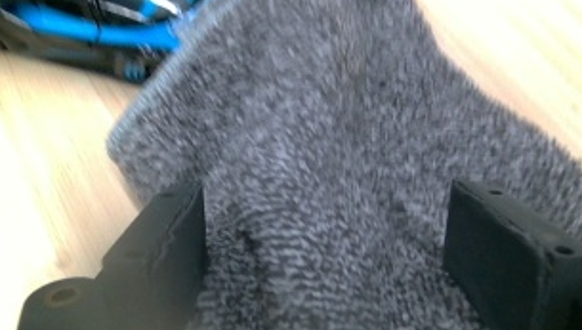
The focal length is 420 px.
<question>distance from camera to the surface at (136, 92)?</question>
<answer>16.8 centimetres</answer>
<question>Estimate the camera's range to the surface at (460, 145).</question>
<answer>13.9 centimetres</answer>
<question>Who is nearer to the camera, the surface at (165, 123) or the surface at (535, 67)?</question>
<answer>The surface at (165, 123)</answer>
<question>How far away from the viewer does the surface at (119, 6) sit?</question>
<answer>14.8 centimetres</answer>
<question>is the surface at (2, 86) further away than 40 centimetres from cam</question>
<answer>Nope</answer>
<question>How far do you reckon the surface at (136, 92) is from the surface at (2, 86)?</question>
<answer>5.8 centimetres</answer>
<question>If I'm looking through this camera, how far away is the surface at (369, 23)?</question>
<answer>16.8 centimetres</answer>
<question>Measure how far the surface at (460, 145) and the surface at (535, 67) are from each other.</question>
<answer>5.7 centimetres</answer>
